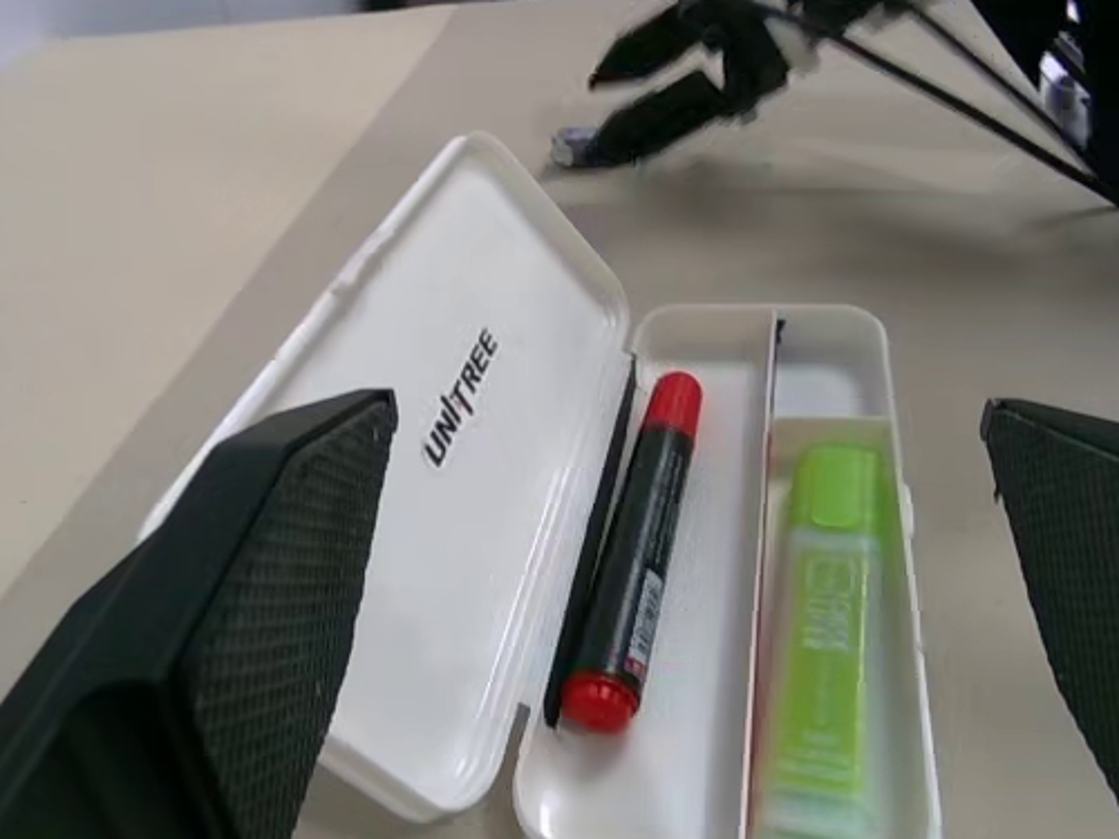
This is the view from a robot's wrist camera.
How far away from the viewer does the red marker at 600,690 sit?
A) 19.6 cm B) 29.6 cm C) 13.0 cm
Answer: A) 19.6 cm
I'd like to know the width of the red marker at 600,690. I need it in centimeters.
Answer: 1.6 cm.
